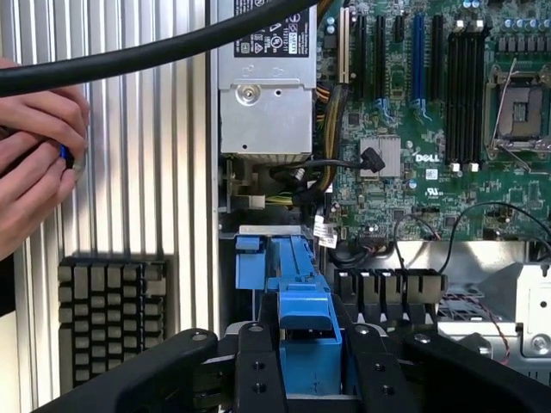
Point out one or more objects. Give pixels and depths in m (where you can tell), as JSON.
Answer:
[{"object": "black cable", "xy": [129, 55]}, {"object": "keyboard", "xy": [112, 315], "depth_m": 0.381}]

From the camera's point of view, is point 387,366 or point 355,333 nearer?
point 387,366

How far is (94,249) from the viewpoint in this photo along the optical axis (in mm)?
414

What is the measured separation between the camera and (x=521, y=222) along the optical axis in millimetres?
381

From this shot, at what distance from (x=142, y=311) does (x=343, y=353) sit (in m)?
0.33

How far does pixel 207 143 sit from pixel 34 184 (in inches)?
6.96

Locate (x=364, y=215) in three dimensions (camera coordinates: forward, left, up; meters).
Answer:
(0.385, -0.101, -0.006)

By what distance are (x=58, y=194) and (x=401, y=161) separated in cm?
37.5

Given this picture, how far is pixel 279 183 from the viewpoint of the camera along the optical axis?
0.38 meters

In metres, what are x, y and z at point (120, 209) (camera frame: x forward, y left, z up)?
(0.411, 0.188, 0.001)

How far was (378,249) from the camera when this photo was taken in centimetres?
38.5

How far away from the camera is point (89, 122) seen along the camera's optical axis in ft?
1.32

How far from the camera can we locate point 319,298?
0.12 metres

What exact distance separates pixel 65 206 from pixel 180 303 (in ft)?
0.60

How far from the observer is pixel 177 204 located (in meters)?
0.41

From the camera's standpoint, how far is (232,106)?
9.08 inches
